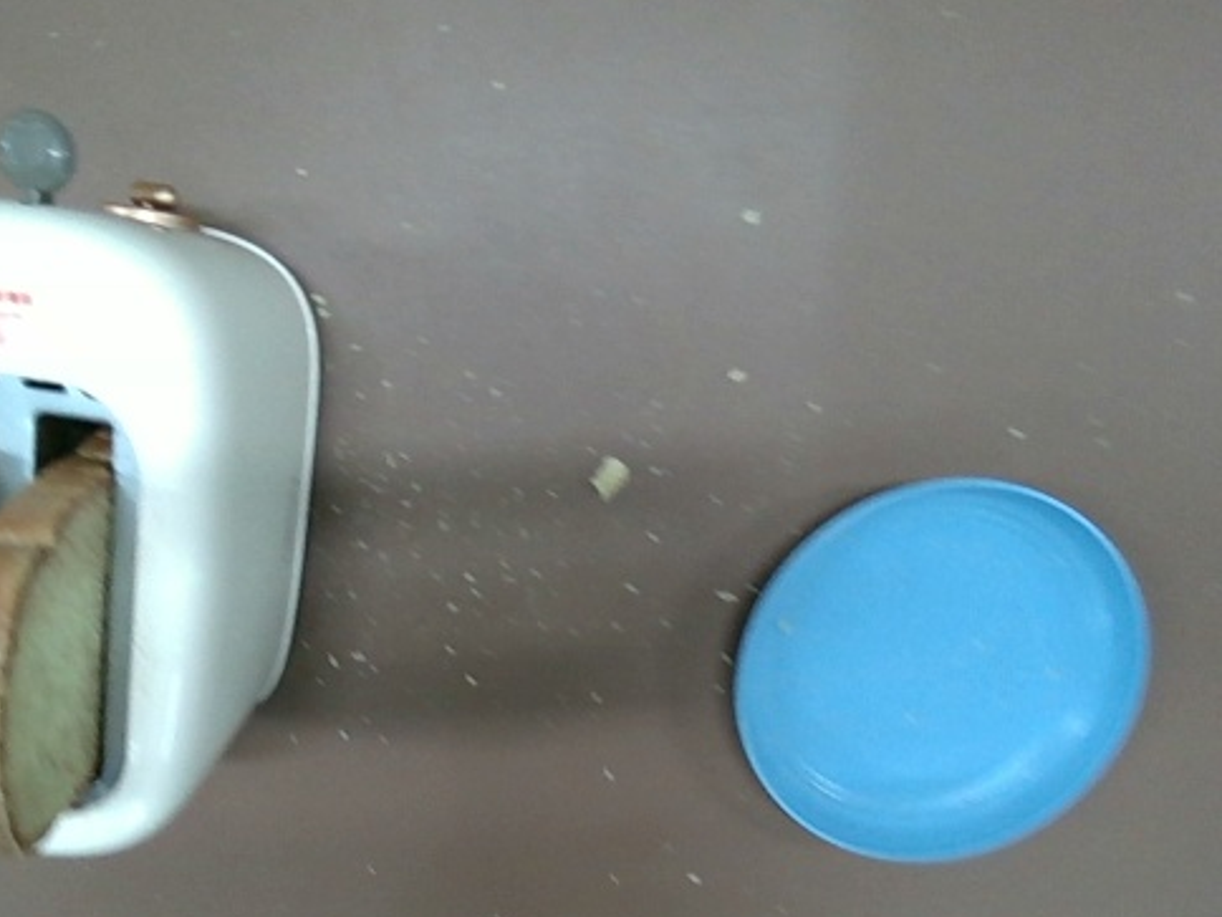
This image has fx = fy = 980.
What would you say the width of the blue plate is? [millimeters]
198 mm.
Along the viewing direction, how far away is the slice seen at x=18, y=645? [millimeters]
258 mm.
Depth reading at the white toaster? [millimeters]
293 mm.
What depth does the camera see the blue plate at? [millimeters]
489 mm.
